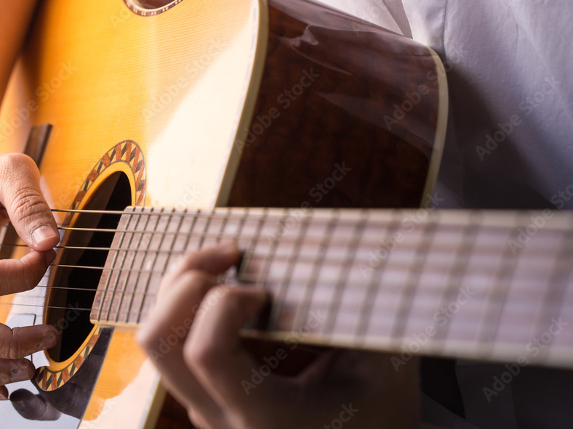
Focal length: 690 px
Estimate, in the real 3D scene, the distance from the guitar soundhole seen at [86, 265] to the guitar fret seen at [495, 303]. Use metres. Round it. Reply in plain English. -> The guitar fret seen at [495, 303] lies at a distance from the guitar soundhole seen at [86, 265] of about 0.23 metres.
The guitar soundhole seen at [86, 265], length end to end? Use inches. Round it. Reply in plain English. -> The longest side of the guitar soundhole seen at [86, 265] is approximately 4 inches.
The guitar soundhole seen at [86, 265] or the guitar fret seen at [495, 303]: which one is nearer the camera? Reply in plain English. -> Between the guitar soundhole seen at [86, 265] and the guitar fret seen at [495, 303], the one that comes first in depth is the guitar fret.
